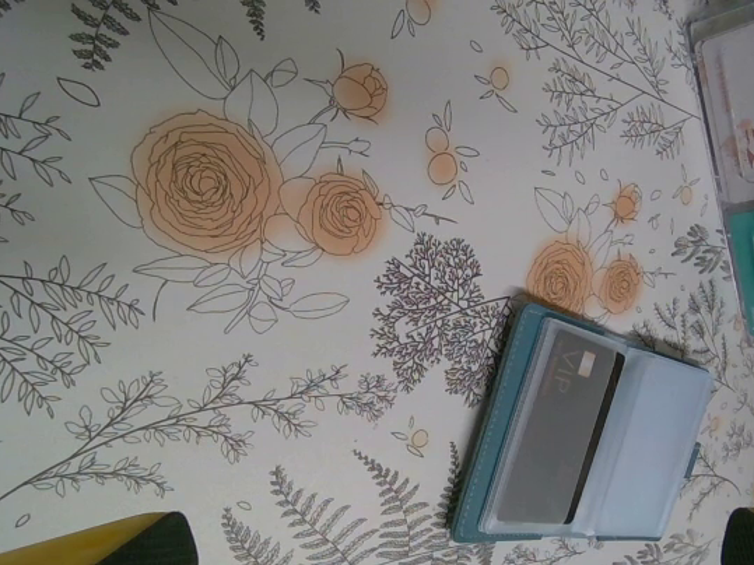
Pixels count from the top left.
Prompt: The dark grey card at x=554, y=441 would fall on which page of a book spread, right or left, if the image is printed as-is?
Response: right

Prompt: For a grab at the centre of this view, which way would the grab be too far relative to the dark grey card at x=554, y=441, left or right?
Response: left

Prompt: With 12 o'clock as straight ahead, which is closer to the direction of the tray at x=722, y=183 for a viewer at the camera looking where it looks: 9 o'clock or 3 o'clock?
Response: 3 o'clock

